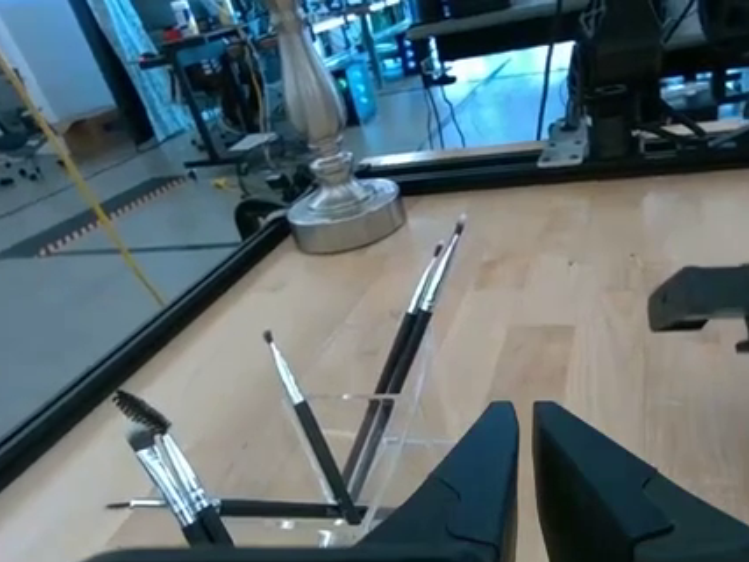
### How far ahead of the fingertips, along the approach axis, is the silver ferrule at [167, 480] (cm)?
6.9 cm

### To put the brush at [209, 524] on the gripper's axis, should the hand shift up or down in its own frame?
down

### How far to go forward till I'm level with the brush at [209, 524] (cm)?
6.5 cm

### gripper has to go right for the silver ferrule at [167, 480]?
no

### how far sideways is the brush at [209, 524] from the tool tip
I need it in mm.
98 mm to the left

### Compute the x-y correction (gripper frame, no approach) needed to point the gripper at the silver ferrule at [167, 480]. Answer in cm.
11.3 cm to the left, then 6.3 cm down

